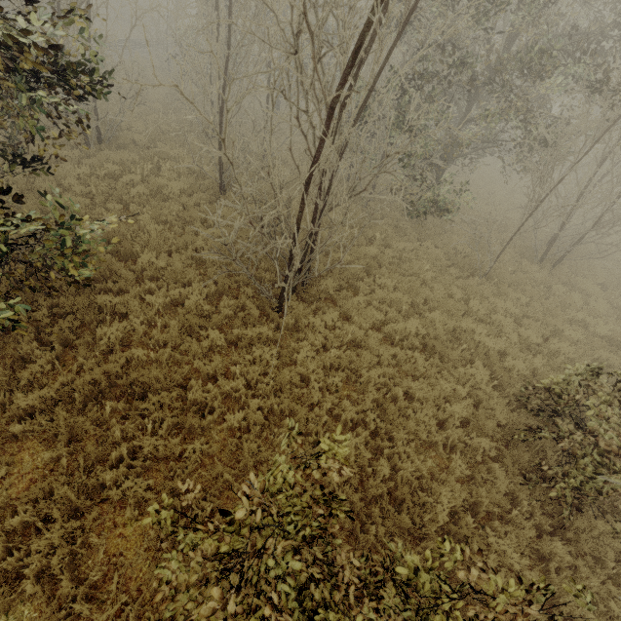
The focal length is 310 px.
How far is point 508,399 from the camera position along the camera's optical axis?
7.28 meters

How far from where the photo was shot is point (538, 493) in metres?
5.37

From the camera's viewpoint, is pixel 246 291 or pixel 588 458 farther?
pixel 246 291

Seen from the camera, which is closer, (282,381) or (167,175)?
(282,381)

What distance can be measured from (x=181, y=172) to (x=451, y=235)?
11.0 meters

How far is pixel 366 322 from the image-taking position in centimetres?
789

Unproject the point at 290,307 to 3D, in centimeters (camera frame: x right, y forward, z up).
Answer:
(-50, 762, 7)

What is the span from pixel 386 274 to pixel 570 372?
5201 millimetres

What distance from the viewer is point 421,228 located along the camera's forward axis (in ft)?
40.1

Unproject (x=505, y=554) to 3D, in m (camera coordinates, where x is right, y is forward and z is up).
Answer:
(2.87, 4.60, -3.59)

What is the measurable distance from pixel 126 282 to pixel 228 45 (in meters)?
6.83

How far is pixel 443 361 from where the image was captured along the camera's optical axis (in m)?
7.60

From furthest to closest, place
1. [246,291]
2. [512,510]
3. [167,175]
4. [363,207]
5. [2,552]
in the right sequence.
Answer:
[363,207] → [167,175] → [246,291] → [512,510] → [2,552]

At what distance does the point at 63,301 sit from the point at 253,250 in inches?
156

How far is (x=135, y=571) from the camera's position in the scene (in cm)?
389

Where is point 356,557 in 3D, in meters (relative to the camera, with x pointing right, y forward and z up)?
(0.31, 2.09, -1.65)

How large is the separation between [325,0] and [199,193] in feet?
26.3

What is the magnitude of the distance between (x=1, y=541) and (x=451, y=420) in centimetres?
683

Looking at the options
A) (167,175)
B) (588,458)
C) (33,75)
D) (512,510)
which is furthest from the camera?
(167,175)

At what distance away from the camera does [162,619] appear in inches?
72.2

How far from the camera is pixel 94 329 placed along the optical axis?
243 inches

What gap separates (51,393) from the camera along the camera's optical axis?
4.70 metres

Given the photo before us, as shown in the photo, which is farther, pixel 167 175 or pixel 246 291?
pixel 167 175
